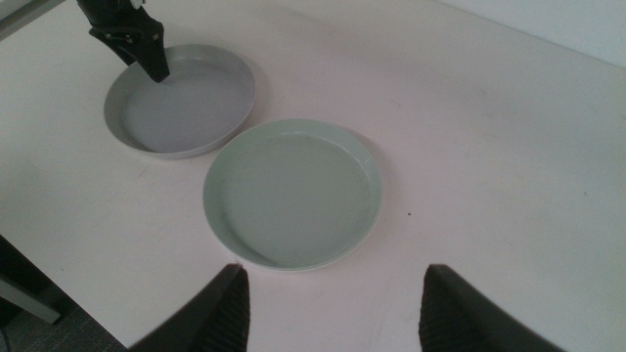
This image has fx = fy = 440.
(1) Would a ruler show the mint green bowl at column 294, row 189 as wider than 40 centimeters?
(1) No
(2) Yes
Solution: (1)
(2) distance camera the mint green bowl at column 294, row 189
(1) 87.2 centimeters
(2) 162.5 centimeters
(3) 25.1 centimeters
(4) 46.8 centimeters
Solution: (4)
